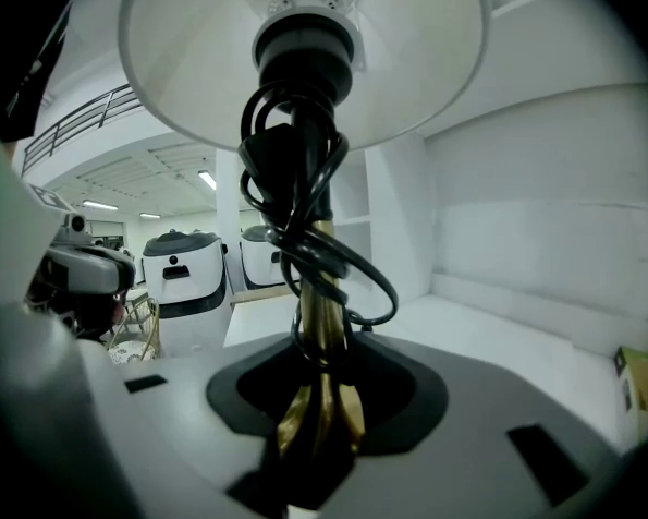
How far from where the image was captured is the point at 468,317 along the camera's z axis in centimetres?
30.7

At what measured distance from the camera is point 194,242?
84.2 cm

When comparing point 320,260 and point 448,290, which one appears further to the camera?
point 448,290

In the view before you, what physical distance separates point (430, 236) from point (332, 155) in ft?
1.528

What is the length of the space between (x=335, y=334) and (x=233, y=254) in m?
1.783

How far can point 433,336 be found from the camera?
11.31 inches

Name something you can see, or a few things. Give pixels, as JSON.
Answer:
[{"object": "shade", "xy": [202, 56]}, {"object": "brass stem", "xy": [319, 376]}]

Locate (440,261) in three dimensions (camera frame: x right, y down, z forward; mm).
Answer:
(354, 9, 442)

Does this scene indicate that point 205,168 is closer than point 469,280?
No

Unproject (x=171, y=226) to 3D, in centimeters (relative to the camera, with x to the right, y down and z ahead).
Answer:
(-414.7, -84.8, 346.5)

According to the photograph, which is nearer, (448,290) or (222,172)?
(448,290)

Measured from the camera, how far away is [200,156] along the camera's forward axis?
217.3 centimetres

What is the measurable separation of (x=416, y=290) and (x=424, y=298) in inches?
1.60

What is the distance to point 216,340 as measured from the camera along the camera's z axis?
91.4cm

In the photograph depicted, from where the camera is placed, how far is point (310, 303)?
0.088 meters

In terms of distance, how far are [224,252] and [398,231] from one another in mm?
1516

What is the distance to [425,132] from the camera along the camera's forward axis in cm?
35.0

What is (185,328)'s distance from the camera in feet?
2.671
